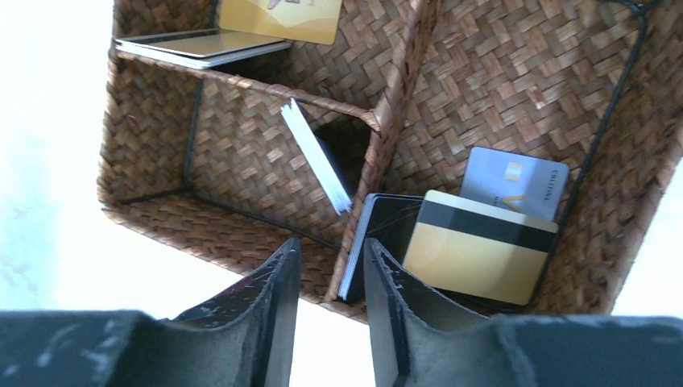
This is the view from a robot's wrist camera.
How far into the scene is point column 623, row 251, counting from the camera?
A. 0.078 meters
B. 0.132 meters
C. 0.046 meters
B
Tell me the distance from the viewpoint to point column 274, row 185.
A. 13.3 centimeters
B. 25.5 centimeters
B
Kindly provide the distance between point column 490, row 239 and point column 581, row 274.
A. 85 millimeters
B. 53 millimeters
B
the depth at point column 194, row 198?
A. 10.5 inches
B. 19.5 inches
A
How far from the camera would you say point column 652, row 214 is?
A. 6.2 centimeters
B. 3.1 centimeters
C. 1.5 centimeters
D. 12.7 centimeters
D
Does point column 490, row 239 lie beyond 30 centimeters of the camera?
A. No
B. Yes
A
